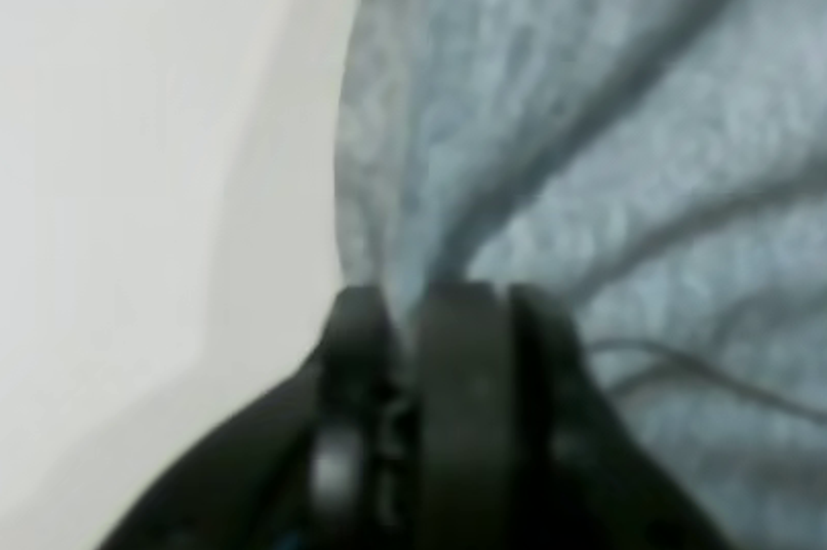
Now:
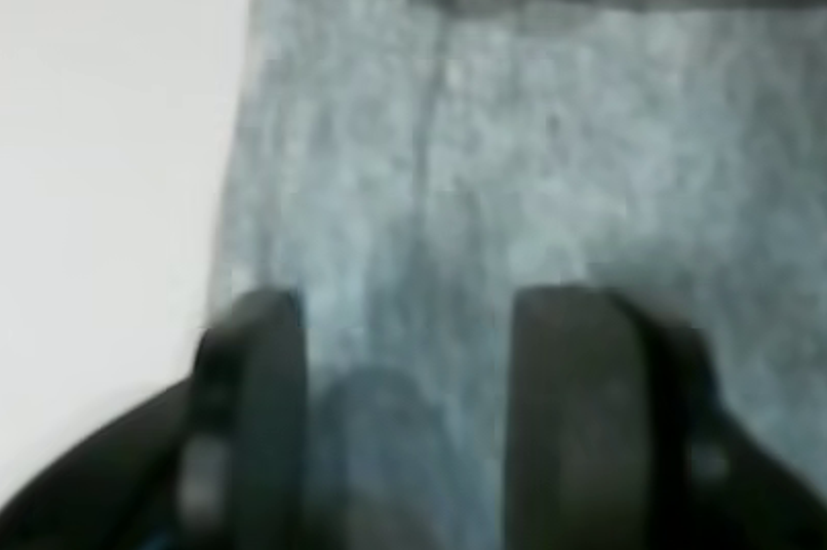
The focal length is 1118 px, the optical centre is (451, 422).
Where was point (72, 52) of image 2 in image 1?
out of view
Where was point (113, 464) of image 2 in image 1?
on the gripper
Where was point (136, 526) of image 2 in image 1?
on the gripper
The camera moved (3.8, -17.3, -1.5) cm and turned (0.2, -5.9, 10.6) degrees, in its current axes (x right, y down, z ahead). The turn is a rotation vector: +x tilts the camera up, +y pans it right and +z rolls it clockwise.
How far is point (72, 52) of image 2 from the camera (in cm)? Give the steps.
Match in image 1: out of view, so can't triangulate
Depth ~ 15.7 cm
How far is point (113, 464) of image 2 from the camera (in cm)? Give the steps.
Match in image 1: it moves with the camera, so can't triangulate
Depth ~ 9.4 cm
